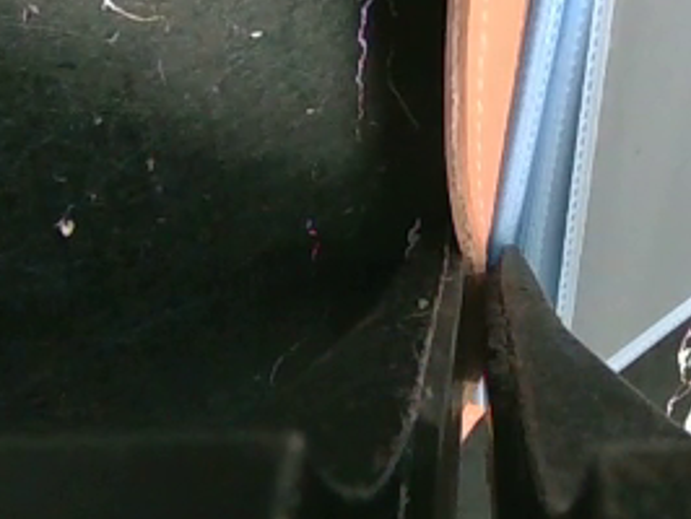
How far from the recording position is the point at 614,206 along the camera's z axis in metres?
0.142

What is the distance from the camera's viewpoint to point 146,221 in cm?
11.7

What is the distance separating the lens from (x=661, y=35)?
128 mm

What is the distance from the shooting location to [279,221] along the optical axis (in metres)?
0.129

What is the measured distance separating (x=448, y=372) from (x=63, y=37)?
4.9cm

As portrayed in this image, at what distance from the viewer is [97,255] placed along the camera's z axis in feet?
0.378

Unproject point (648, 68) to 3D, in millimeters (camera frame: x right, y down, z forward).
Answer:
(40, -25, 130)

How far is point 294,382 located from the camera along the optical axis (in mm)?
97

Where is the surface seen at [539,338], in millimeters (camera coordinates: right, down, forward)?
(20, 8, 104)

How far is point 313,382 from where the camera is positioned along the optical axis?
97 mm

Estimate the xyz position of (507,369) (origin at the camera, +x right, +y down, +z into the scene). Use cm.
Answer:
(1.6, 1.0, 9.7)

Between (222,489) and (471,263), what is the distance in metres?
0.100

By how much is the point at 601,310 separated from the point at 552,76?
48mm

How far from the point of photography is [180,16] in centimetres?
10.5

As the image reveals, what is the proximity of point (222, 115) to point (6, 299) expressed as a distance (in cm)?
2.9

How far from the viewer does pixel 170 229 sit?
119 mm

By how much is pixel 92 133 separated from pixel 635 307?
95 millimetres
